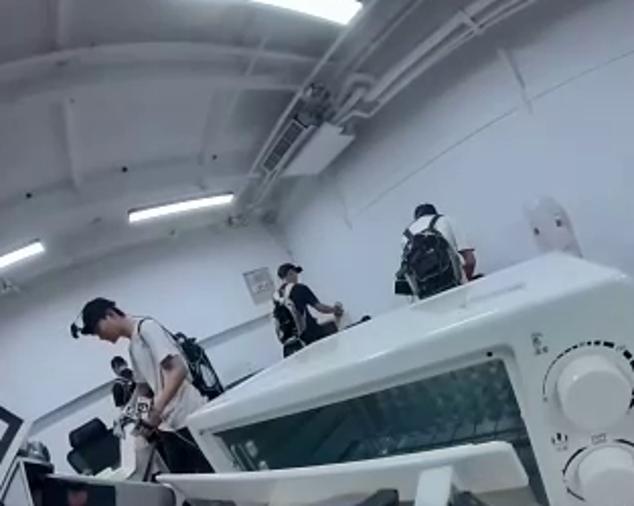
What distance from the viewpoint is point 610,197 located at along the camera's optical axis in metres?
1.647

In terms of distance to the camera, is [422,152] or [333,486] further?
[422,152]

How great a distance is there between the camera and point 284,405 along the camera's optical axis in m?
0.228

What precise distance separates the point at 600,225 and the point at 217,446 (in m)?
2.659

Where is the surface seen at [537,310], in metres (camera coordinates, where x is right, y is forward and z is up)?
(0.106, 0.121, -0.023)

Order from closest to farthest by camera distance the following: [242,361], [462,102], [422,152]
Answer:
[462,102] < [422,152] < [242,361]

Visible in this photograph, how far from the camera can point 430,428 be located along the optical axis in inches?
16.03

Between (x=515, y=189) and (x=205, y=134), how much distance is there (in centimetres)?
325.0

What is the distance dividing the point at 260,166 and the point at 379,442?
3847 mm

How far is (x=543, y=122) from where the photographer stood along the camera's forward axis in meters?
2.046

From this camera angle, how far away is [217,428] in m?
0.295

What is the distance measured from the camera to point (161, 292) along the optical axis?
4.437 metres

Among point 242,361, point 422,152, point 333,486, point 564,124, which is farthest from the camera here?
point 242,361

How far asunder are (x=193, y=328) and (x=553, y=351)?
478.6 cm

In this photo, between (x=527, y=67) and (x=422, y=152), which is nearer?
(x=527, y=67)

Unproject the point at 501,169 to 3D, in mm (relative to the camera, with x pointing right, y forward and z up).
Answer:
(1517, 2393, 819)

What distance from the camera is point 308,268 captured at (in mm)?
5030

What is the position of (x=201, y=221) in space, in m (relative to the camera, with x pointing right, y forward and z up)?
(-1.716, 4.871, 0.497)

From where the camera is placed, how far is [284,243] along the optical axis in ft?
18.102

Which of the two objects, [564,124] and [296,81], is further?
[296,81]

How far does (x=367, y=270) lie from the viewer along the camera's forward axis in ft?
12.852

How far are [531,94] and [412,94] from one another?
49.05 inches

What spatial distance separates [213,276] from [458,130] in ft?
12.502
